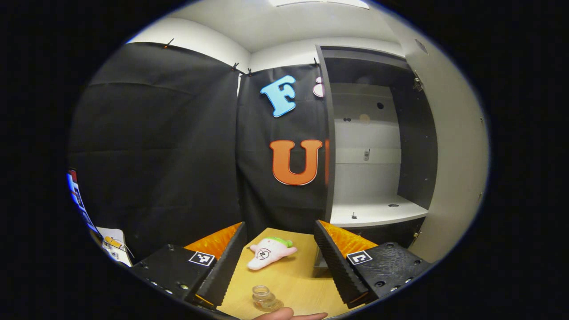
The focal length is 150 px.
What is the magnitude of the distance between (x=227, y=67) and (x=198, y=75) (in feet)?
0.881

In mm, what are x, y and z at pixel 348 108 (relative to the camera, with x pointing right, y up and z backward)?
(277, 262, -523)

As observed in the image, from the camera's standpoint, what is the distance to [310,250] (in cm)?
55.6

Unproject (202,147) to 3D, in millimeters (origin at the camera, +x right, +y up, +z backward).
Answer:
(-457, 92, -697)

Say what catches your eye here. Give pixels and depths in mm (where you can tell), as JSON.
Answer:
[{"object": "small clear glass bottle", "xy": [263, 298]}, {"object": "light wooden bench", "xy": [289, 275]}, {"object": "green tuft", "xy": [277, 241], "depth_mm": 502}]

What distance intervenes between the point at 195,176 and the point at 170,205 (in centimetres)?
24.7

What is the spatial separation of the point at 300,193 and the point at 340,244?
671mm

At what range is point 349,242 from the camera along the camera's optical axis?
0.306 ft

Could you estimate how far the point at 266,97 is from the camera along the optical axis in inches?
33.91

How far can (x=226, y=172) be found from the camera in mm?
819

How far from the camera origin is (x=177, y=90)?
50.1 cm

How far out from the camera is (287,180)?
2.572 ft

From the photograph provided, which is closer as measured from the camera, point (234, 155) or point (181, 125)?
point (181, 125)

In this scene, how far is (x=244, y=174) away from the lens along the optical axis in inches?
33.97

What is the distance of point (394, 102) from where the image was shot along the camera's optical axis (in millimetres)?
438

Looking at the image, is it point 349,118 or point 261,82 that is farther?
point 261,82

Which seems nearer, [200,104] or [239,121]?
[200,104]

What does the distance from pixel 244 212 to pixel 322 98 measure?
981mm
